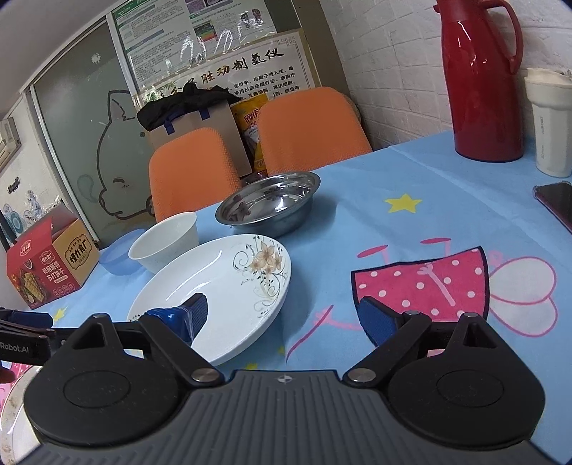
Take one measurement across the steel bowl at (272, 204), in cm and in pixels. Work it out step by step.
Physical size ≈ 11.4 cm
Opposite edges: (222, 224), (315, 192)
Size in the image = sqrt((315 - 222)^2 + (224 - 192)^2) = 98 px
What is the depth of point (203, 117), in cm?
108.2
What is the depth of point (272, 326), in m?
0.21
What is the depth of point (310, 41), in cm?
107.6
